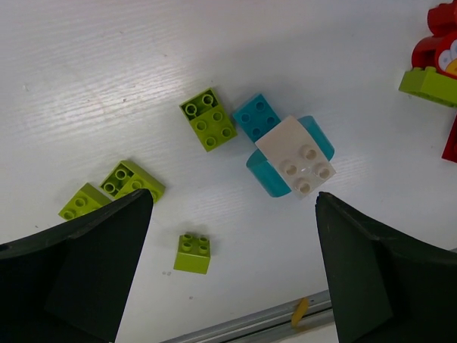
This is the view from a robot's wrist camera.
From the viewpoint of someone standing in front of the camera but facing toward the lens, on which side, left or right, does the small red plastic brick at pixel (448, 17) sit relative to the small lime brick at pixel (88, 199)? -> left
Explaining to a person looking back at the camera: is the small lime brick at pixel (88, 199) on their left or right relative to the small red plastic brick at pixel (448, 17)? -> right
